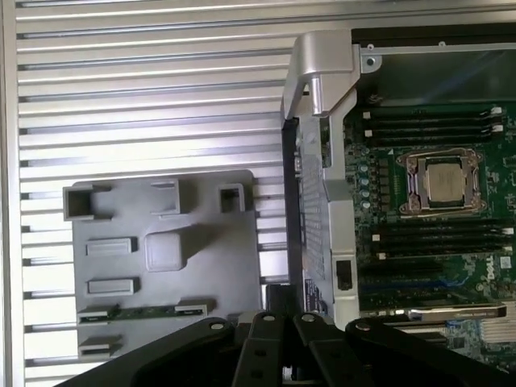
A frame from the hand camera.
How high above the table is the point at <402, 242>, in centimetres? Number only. 1.6
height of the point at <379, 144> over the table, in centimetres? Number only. 1.6
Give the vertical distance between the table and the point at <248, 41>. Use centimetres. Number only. 0.0
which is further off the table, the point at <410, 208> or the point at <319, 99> point at <319, 99>
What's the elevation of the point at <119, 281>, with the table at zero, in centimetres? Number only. 1.5
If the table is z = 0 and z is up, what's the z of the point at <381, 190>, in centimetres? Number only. 1.9
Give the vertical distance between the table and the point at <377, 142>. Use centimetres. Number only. 1.7
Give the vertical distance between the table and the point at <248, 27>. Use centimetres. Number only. 0.0
